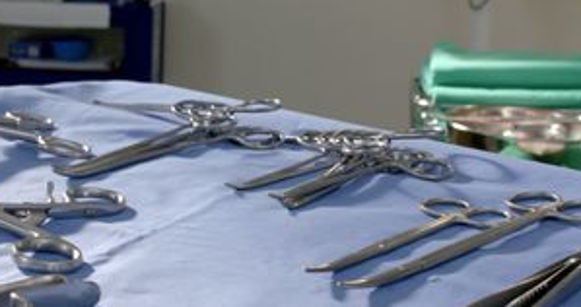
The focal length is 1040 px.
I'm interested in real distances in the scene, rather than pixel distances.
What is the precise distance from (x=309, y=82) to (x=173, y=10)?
0.45m

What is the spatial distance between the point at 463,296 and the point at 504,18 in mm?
2375

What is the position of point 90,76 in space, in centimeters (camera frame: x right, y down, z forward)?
(-53, -20, 271)

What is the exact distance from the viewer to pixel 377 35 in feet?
9.85

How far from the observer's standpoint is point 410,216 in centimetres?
81

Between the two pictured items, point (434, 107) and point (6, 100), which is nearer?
point (6, 100)

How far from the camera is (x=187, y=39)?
305 centimetres

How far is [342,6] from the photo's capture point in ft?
9.81

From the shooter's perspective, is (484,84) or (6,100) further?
(484,84)

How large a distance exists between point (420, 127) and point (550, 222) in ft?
1.62

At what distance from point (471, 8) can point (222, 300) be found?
2.38m

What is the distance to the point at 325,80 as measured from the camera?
306 centimetres

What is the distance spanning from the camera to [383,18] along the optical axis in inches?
117

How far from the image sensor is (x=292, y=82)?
3072 millimetres

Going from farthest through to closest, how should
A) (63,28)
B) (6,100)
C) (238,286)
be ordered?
(63,28) → (6,100) → (238,286)

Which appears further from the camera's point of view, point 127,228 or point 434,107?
point 434,107

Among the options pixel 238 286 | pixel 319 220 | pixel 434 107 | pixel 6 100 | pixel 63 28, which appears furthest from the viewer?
pixel 63 28

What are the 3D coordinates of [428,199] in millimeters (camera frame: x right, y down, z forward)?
(109, 36, 848)

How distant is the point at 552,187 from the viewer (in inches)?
35.8

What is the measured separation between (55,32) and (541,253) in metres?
2.37

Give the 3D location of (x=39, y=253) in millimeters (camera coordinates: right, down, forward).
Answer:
(-163, 65, 666)

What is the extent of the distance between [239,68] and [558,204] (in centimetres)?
228

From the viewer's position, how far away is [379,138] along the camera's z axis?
3.28 feet
